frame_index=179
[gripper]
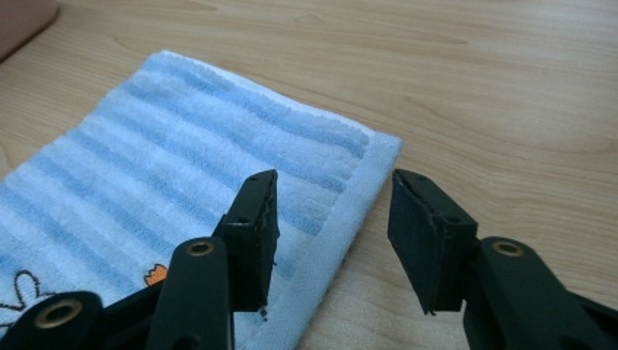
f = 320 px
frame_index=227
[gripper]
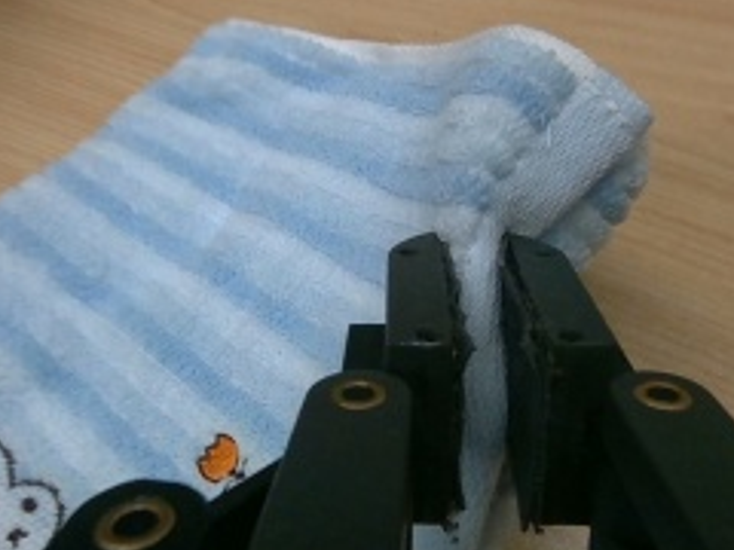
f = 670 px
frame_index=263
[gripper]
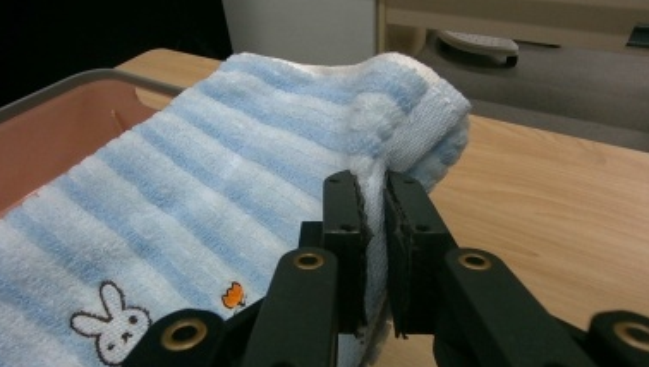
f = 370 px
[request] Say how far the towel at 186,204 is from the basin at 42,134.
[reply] about 35.4cm
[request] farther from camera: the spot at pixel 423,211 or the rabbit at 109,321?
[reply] the rabbit at 109,321
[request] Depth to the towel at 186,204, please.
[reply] about 13.7cm
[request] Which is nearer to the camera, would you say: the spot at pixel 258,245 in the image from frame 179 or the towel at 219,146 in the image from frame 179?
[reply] the spot at pixel 258,245 in the image from frame 179
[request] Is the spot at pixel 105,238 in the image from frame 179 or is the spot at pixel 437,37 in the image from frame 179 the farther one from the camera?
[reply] the spot at pixel 437,37 in the image from frame 179
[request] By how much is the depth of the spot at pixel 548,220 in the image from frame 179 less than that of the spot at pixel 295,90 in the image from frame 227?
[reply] 4.4cm
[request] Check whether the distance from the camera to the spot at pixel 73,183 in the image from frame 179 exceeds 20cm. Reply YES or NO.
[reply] NO
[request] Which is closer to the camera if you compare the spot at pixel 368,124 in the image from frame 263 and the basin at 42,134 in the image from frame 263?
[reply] the spot at pixel 368,124 in the image from frame 263
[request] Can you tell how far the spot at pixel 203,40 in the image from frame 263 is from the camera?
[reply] about 147.2cm
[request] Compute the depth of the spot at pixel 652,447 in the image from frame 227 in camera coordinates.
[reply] about 6.0cm
